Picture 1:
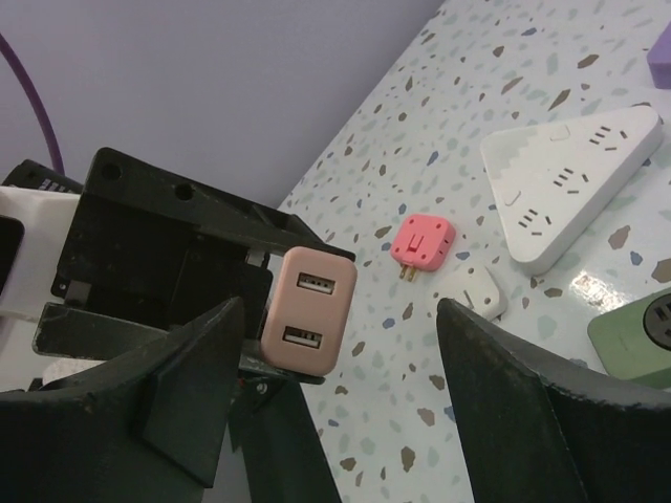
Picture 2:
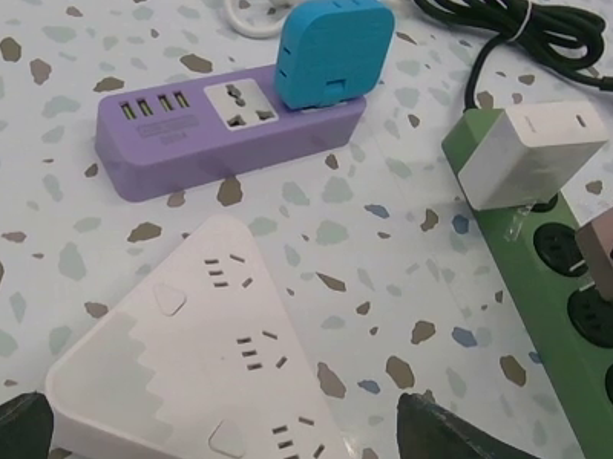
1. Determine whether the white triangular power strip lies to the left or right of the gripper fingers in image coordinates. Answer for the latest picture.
Left.
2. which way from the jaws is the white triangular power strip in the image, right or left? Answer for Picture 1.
Right.
